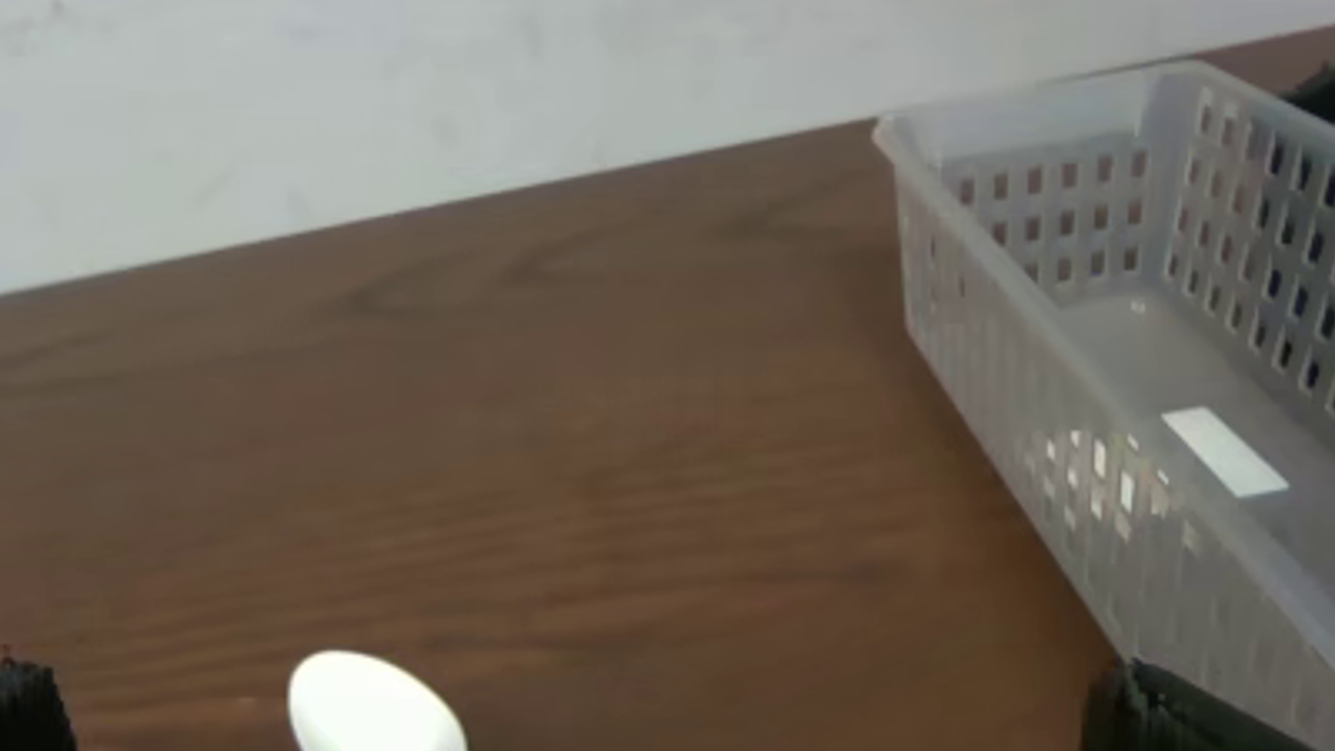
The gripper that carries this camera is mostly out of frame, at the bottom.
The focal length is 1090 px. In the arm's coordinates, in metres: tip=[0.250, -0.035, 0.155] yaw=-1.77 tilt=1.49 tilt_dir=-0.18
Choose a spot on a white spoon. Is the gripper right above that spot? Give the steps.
White spoon: pixel (378, 732)
Where the gripper would land: below the picture
Error right in the picture ~ -0.073 m
Error up in the picture ~ 0.136 m
Picture right, in the arm's axes = (cos(yaw), sin(yaw)) = (cos(-1.77), sin(-1.77)) = (-0.198, -0.980)
Picture up, in the arm's axes = (-sin(yaw), cos(yaw)) = (0.980, -0.198)
Move = error right * picture right + error up * picture up = -0.073 * (-0.198, -0.980) + 0.136 * (0.980, -0.198) = (0.148, 0.045) m
Goal = tip + move = (0.250, -0.035) + (0.148, 0.045) = (0.398, 0.010) m
Length of the move = sqrt(0.148**2 + 0.045**2) = 0.155 m
Lined up (within 0.02 m)? 0.155 >= 0.02, so no
